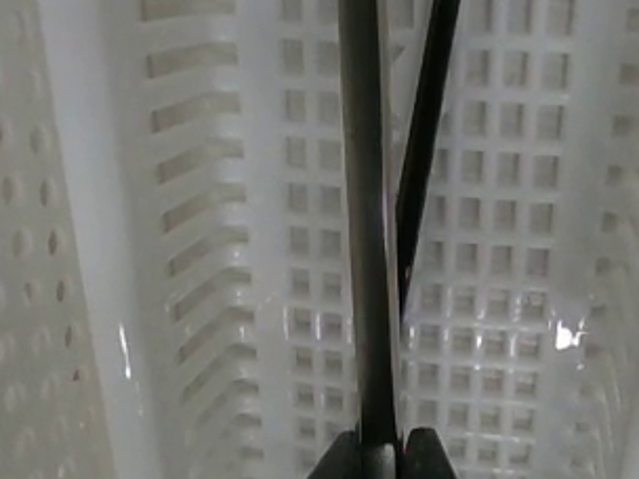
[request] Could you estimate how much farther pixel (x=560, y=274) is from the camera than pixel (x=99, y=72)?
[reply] 2.2 cm
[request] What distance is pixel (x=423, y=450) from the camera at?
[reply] 12.5 cm
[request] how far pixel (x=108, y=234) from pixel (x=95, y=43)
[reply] 3.2 cm
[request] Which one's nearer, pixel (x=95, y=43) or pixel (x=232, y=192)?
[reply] pixel (x=95, y=43)
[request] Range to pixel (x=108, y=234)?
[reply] 15.3 cm
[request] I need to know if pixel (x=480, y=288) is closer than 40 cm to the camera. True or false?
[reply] true
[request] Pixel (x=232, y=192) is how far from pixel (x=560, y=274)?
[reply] 7.1 cm
